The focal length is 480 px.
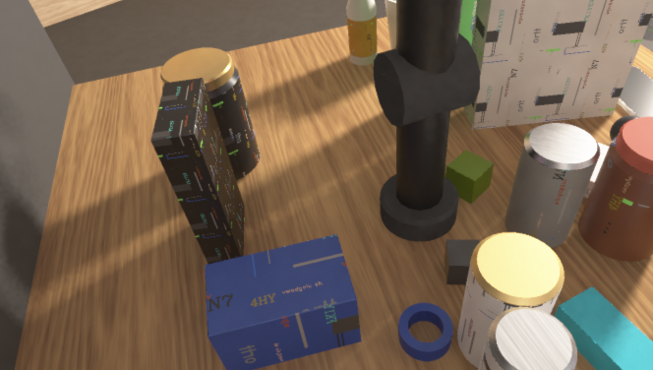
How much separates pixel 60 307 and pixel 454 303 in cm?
41.1

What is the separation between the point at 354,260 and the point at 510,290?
0.208 m

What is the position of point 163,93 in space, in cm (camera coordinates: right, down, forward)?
(-15.1, -8.5, 45.2)

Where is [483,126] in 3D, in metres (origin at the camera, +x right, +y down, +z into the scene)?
(0.213, -0.079, 0.649)

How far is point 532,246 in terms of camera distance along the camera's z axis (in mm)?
361

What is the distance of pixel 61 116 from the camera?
75.6 cm

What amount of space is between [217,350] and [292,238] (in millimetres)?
171

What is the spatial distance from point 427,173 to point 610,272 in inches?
8.24

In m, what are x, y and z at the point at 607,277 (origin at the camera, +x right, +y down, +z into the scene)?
(0.280, 0.092, 0.472)

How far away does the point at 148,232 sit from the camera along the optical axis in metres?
0.579

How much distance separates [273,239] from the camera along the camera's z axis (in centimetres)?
55.1

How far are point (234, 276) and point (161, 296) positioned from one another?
0.426ft

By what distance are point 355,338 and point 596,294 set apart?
0.221 meters

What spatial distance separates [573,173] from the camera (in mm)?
422

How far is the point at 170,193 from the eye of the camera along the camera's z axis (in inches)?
24.57

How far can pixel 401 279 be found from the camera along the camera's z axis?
0.495 meters

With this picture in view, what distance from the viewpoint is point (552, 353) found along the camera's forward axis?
0.950ft

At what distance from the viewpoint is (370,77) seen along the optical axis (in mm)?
770
